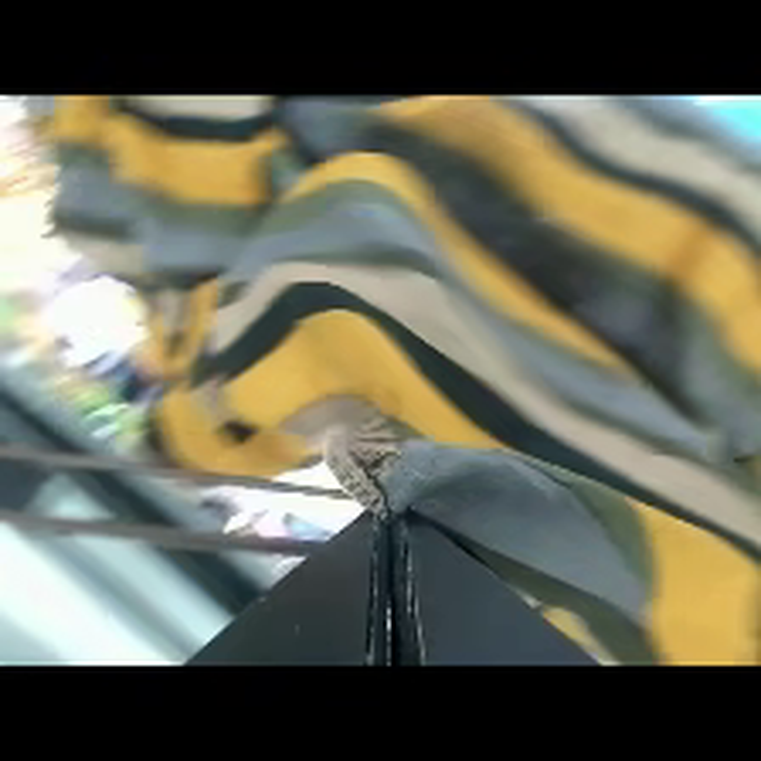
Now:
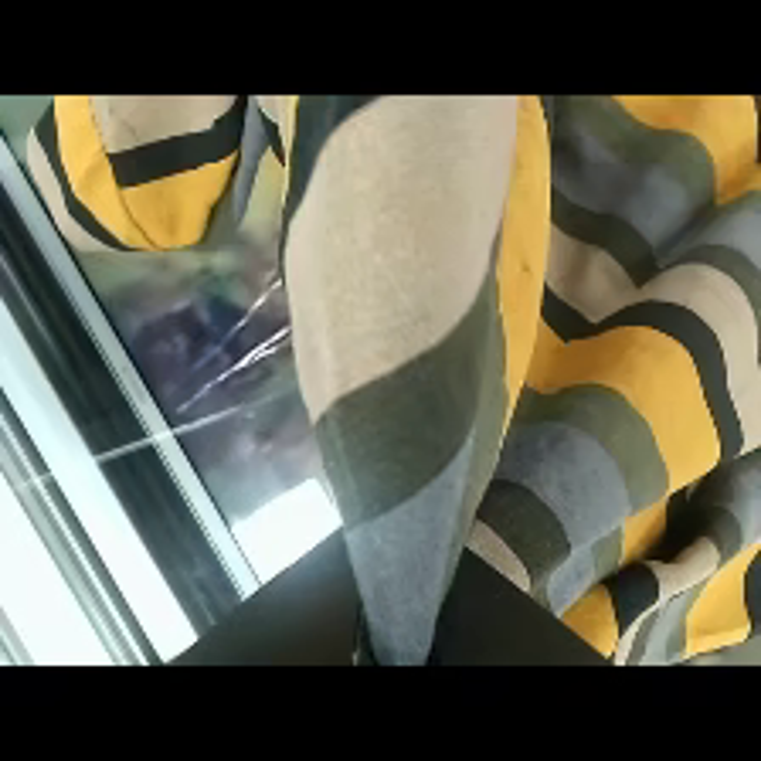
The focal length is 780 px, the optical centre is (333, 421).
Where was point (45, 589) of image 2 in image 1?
out of view
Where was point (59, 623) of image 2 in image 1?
out of view
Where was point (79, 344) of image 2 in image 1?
[228, 575]
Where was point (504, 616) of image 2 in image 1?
on the gripper
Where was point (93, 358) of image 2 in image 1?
[244, 582]
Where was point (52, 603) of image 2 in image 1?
out of view
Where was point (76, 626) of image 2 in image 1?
out of view
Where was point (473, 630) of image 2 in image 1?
on the gripper
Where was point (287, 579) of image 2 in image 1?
on the gripper
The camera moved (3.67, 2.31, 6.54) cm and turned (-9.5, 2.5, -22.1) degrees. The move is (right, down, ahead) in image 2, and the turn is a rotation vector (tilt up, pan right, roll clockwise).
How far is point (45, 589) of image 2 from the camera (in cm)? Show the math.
Match in image 1: out of view, so can't triangulate
Depth by eye ≈ 44.1 cm
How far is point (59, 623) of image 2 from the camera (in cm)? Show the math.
Match in image 1: out of view, so can't triangulate
Depth by eye ≈ 44.4 cm
